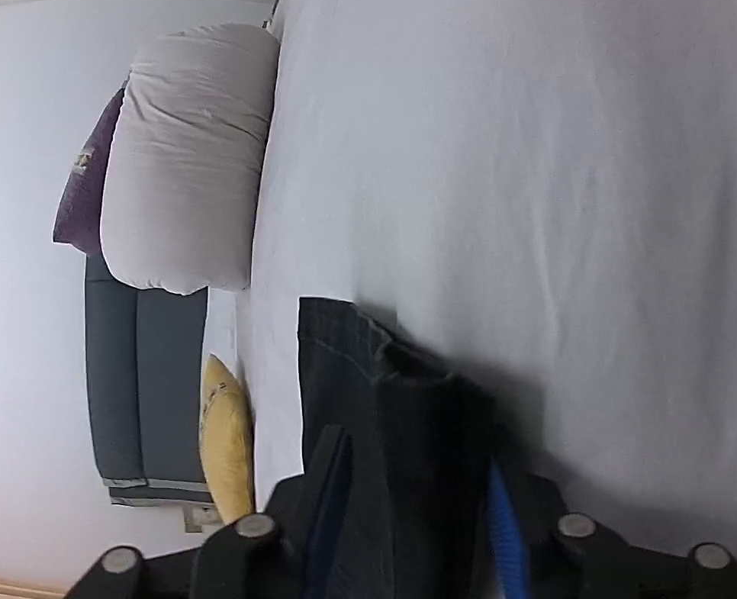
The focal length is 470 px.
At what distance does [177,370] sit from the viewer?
1994mm

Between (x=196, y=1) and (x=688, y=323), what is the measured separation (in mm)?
2690

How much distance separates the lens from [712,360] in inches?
3.35

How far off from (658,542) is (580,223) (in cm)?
9.6

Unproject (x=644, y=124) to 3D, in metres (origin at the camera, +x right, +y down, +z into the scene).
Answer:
(0.075, -0.049, 0.106)

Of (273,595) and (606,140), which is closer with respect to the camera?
(273,595)

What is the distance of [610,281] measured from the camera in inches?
4.67

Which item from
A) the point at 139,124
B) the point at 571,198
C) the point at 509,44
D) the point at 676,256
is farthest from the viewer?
the point at 139,124

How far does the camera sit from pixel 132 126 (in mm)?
914

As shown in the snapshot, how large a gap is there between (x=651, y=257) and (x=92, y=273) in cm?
220.3

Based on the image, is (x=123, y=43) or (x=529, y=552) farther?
(x=123, y=43)

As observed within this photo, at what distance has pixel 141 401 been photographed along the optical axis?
194.8cm

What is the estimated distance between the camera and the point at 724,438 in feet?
0.261

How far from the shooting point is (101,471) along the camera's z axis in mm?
1884

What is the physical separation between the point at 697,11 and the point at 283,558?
6.41 inches

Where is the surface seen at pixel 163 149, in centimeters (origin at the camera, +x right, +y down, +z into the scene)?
(-45.7, -32.8, 92.5)

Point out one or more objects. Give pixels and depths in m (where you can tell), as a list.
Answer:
- pants (386, 475)
- yellow cushion (226, 444): 1.087 m
- grey-white rolled duvet (188, 162): 0.939 m
- purple cushion (85, 185): 1.060 m

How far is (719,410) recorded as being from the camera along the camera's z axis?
82 millimetres
